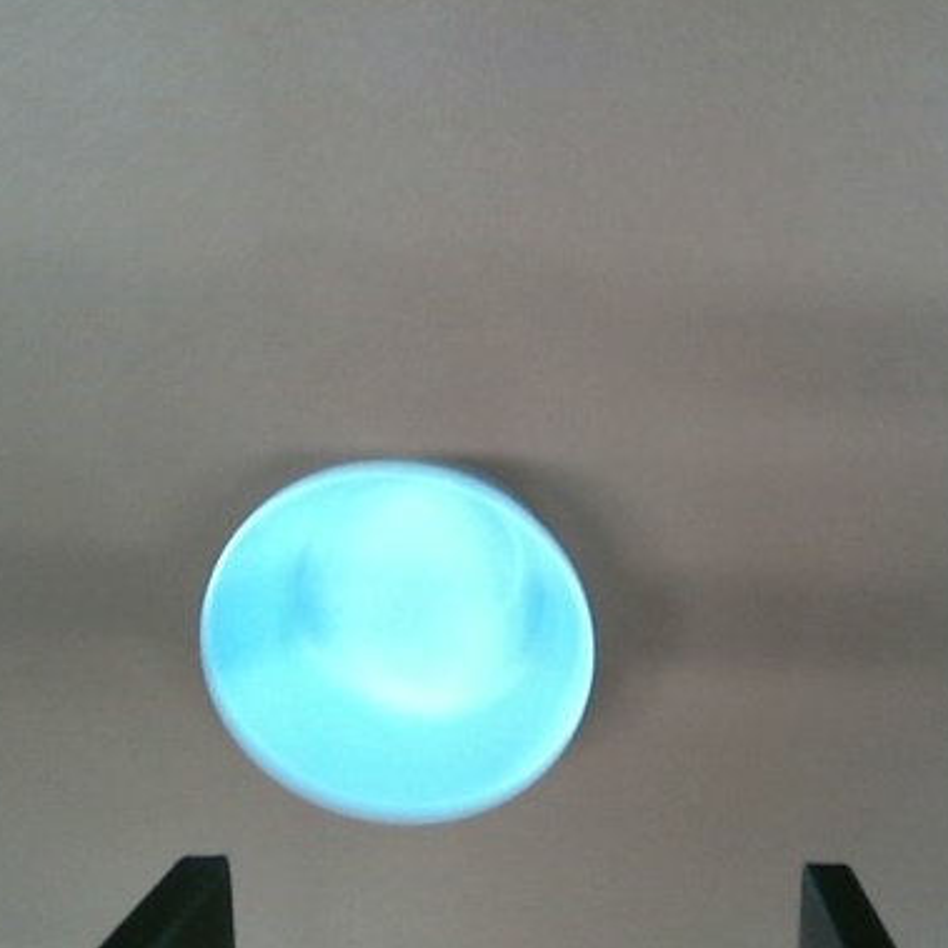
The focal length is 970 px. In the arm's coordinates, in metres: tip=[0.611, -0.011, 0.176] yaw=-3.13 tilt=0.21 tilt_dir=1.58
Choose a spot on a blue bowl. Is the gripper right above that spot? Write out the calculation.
Blue bowl: pixel (396, 641)
Spot straight below the gripper: (549, 563)
Offset right in the picture ≈ -0.054 m
Offset up in the picture ≈ -0.035 m
Picture right, in the arm's axes = (cos(yaw), sin(yaw)) = (cos(-3.13), sin(-3.13)) = (-1.000, -0.012)
Picture up, in the arm's axes = (-sin(yaw), cos(yaw)) = (0.012, -1.000)
Move = offset right · picture right + offset up · picture up = -0.054 · (-1.000, -0.012) + (-0.035) · (0.012, -1.000) = (0.054, 0.036) m
Goal = tip + move = (0.611, -0.011) + (0.054, 0.036) = (0.665, 0.025) m
Distance to move = √(0.054² + 0.036²) = 0.065 m
Lined up (within 0.02 m)? 0.065 ≥ 0.02, so no
